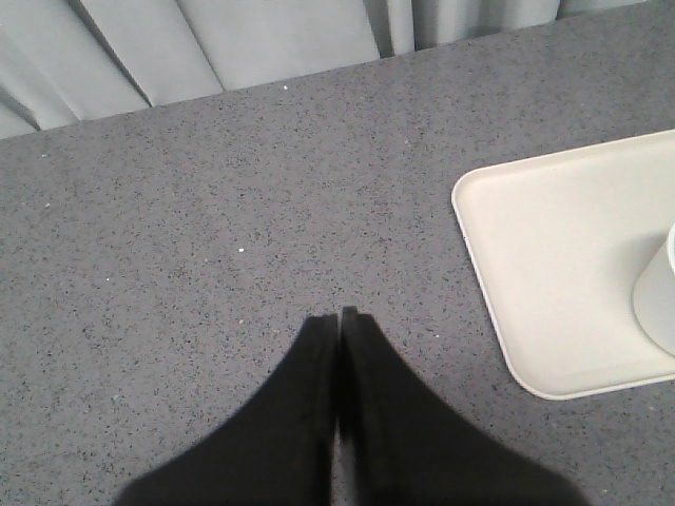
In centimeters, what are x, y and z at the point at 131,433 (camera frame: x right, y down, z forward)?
(-16.8, 16.6, 42.3)

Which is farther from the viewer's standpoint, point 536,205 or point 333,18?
point 333,18

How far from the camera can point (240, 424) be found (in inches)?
2.88

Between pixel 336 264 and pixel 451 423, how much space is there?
40.9cm

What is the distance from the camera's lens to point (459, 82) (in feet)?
1.916

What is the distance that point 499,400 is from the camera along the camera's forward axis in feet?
1.309

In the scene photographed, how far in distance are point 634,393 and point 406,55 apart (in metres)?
0.427

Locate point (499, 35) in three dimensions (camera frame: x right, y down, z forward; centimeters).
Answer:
(19.1, -23.0, 61.7)

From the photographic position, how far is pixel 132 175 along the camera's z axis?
574mm

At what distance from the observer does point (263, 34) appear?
57.9 cm

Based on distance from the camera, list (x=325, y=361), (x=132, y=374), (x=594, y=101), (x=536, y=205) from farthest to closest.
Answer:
1. (x=594, y=101)
2. (x=536, y=205)
3. (x=132, y=374)
4. (x=325, y=361)

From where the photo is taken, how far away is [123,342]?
46.8 cm

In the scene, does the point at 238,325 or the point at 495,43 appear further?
the point at 495,43

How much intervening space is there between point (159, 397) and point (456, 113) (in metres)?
0.404

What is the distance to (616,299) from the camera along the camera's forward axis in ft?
1.393

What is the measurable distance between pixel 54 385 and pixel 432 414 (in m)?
0.473

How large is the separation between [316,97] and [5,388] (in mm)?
423

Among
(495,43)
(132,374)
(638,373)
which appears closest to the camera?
(638,373)

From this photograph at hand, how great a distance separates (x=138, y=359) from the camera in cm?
45.6

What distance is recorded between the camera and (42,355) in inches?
18.55

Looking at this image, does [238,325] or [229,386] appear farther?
[238,325]

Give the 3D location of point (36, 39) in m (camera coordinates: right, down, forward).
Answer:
(-0.302, -0.190, 0.521)

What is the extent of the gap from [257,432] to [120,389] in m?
0.427
